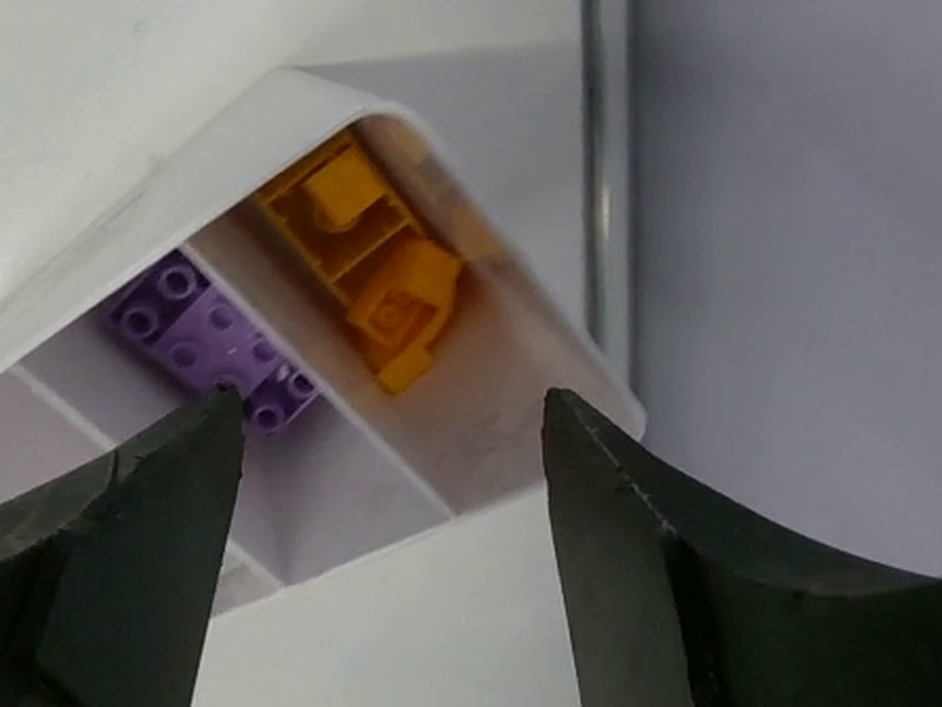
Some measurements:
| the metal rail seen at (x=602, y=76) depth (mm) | 301 |
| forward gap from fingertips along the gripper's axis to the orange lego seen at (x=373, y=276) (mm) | 84 |
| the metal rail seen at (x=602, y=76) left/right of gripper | right |
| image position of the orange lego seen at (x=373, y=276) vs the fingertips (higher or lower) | higher |
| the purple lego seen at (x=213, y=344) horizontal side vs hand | left |
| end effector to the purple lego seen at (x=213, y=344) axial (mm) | 62 |
